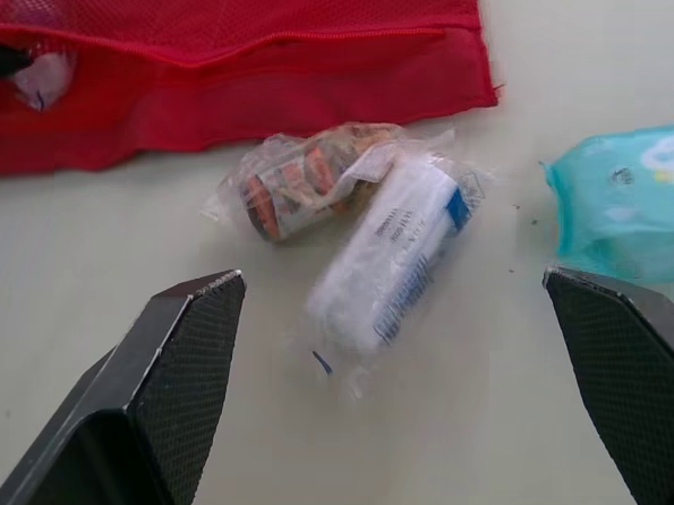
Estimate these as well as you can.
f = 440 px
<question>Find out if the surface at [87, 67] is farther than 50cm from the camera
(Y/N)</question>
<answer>N</answer>
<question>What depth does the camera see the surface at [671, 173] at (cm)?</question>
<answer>13.6cm</answer>
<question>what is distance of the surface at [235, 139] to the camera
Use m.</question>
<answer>0.227m</answer>
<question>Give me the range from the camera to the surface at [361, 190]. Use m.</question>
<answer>0.178m</answer>
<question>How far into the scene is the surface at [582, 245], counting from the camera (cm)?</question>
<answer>13.9cm</answer>
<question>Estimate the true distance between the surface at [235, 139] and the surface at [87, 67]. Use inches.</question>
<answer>4.2in</answer>
